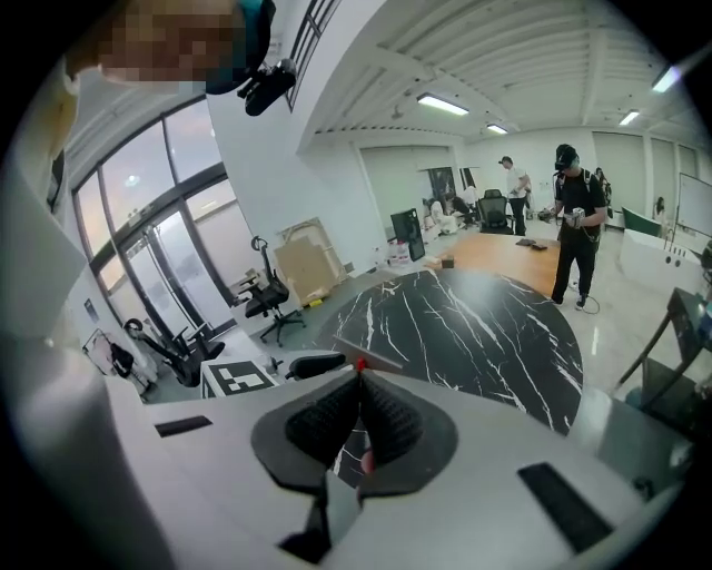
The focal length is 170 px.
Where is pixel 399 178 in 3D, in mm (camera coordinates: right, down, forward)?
(959, -2610, 3643)

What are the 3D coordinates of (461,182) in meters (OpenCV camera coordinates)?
(3.196, -3.305, 4.392)

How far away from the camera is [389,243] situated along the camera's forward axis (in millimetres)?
3854

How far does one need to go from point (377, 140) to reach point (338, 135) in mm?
961

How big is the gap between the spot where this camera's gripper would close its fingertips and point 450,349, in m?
0.39

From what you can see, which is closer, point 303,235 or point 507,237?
point 507,237

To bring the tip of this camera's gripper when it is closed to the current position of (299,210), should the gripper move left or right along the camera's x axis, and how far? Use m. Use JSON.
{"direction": "left", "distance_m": 1.066}

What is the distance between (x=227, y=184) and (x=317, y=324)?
2864 mm

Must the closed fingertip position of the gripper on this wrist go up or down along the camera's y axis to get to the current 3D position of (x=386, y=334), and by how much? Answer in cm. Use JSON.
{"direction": "down", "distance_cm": 10.4}

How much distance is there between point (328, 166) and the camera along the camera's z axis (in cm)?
273.8

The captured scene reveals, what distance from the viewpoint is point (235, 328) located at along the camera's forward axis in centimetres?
272.0

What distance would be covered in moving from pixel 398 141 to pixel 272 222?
135.09 inches

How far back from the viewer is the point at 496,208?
255.9 cm

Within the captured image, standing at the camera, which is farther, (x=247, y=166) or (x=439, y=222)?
(x=439, y=222)

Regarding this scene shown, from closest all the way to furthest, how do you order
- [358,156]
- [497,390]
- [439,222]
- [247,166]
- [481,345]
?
[497,390] < [481,345] < [247,166] < [358,156] < [439,222]

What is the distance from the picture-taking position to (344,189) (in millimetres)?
3002

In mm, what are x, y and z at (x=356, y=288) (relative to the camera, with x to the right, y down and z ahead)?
(-66, 51, 2810)

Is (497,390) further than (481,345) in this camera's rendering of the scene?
No

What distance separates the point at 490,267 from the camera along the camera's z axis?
1.08 m

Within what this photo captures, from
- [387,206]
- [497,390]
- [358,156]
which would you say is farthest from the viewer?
[387,206]

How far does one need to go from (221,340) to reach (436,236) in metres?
5.32

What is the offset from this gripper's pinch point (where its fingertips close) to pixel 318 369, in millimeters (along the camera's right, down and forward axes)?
(-60, 81, 145)

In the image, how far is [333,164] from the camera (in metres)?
2.76

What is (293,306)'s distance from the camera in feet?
8.38

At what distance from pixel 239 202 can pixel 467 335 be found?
3.32 meters

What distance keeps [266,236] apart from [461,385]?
123.52 inches

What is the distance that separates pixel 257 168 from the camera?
87.35 inches
